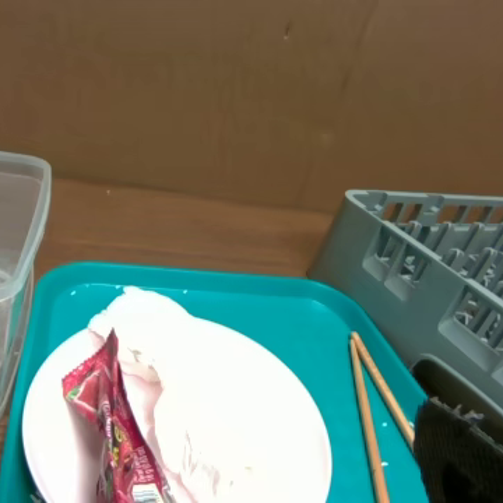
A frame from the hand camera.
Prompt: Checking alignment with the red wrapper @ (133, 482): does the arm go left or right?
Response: left

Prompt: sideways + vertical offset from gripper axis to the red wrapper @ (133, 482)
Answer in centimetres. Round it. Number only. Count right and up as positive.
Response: -3, -13

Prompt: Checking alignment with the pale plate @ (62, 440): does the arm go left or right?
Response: left

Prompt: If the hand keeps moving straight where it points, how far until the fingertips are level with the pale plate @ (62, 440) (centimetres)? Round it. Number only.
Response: 11

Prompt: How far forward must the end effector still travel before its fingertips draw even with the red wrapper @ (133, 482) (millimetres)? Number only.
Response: 81

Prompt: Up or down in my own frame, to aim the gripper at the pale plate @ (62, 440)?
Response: down

